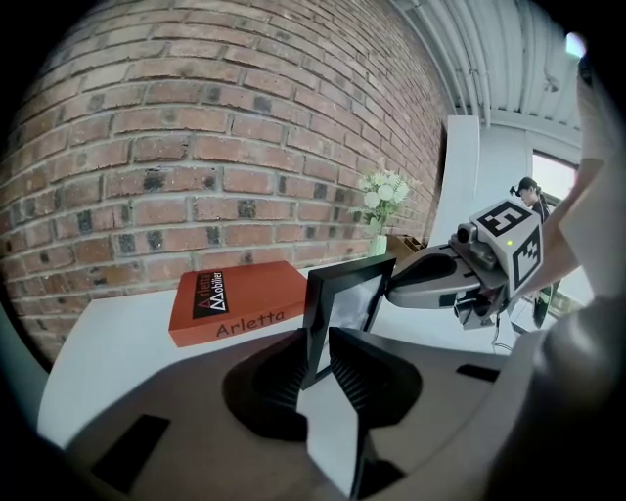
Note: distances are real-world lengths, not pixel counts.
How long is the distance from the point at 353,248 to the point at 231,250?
42.1 centimetres

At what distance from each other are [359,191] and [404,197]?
0.151 metres

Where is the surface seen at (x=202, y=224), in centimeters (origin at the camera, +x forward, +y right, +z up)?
(25.5, -22.6, 5.6)

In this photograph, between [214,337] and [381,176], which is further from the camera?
[381,176]

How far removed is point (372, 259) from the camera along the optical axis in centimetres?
13.3

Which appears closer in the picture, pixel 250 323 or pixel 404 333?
pixel 250 323

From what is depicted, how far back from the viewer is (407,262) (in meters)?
0.182

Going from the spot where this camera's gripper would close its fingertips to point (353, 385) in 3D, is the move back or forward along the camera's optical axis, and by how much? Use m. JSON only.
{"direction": "back", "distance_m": 0.040}

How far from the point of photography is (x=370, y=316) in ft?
0.572

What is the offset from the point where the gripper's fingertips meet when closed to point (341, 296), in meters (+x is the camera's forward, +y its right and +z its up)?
(0.004, 0.013, 0.018)

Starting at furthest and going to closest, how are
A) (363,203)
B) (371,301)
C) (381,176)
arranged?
(363,203) > (381,176) > (371,301)

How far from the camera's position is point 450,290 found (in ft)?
0.393

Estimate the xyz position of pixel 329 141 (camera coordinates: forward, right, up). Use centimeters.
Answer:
(34.6, 3.8, 30.1)

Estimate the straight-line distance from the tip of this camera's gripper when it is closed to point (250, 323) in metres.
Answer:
0.148

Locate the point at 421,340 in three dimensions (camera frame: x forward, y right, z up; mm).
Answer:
(218, 199, -166)

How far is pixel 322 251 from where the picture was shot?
1.541 feet

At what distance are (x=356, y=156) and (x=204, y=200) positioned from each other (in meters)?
0.440

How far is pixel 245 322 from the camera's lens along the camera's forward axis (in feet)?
0.636

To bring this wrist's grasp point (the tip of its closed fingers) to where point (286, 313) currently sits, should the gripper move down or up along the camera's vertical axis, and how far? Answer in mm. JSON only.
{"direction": "down", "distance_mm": 50}

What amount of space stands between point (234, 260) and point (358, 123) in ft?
1.775

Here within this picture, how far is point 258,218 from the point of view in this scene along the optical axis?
32.1 centimetres

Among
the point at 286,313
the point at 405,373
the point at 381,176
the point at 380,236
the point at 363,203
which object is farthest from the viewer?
the point at 363,203

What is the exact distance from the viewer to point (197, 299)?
0.195 m

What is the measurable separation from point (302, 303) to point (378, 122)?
640mm

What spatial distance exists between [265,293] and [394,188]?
1.267ft

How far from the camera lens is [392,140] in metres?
0.489

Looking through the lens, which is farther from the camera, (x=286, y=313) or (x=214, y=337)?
(x=286, y=313)
